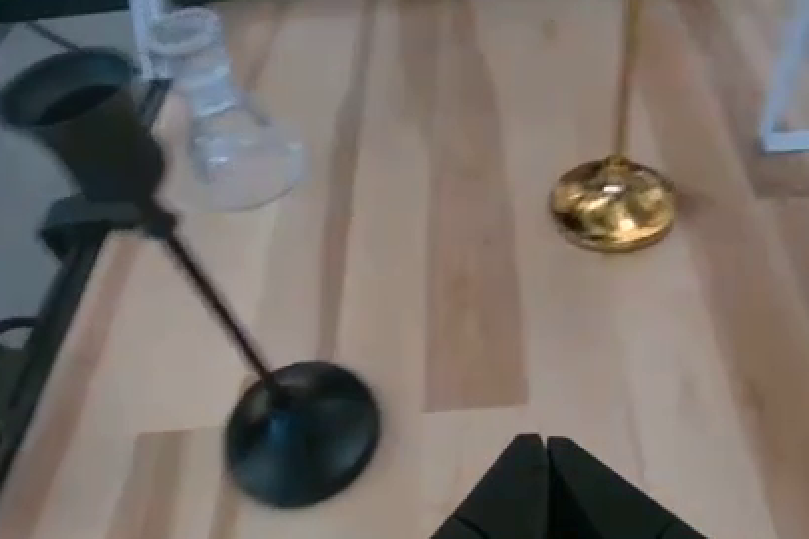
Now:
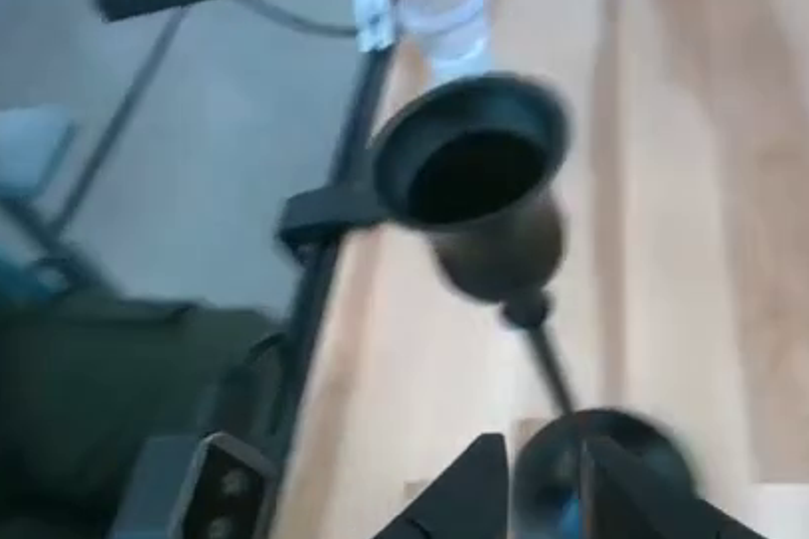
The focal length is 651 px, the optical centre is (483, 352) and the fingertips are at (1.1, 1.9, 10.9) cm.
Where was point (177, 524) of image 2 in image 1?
out of view
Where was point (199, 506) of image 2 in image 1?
out of view
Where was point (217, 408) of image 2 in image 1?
out of view
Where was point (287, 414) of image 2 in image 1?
[32, 386]
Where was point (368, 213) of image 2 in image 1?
[129, 216]
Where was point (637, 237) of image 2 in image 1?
[359, 236]
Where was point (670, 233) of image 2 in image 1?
[386, 233]
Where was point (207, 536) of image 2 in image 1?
out of view
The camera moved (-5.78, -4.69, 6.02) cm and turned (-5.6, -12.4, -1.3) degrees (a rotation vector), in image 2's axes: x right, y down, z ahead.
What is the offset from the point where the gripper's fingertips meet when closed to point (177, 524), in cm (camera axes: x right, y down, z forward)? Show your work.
Same point in image 1: out of view, so can't triangulate
Depth by eye ≈ 21.3 cm
Right of the camera = (x - centre x) * depth / focal length = (177 - 483) * 21.3 / 651 = -10.0 cm
Down from the camera = (y - centre y) * depth / focal length = (524 - 352) * 21.3 / 651 = 5.6 cm
Offset = (right, down, depth) - fingertips = (-10.0, 5.6, 21.3) - (1.1, 1.9, 10.9) = (-11.1, 3.7, 10.4) cm
Is that point where the fingertips would close? no
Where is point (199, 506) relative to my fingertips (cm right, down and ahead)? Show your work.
Same point in image 1: out of view, so can't triangulate
Depth by eye ≈ 22.3 cm
Right of the camera = (x - centre x) * depth / focal length = (199 - 483) * 22.3 / 651 = -9.7 cm
Down from the camera = (y - centre y) * depth / focal length = (506 - 352) * 22.3 / 651 = 5.3 cm
Offset = (right, down, depth) - fingertips = (-9.7, 5.3, 22.3) - (1.1, 1.9, 10.9) = (-10.8, 3.4, 11.4) cm
Is that point where the fingertips would close? no
